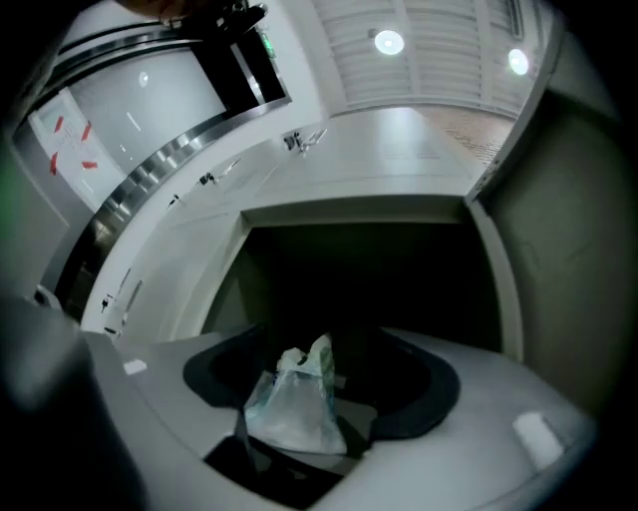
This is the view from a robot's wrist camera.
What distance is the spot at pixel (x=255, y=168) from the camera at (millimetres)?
285 millimetres.
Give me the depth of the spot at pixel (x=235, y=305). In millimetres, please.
174 millimetres.
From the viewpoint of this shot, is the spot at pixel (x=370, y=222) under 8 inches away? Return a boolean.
True
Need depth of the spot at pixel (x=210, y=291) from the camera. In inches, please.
5.6 inches.
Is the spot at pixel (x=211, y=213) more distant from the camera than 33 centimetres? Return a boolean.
False
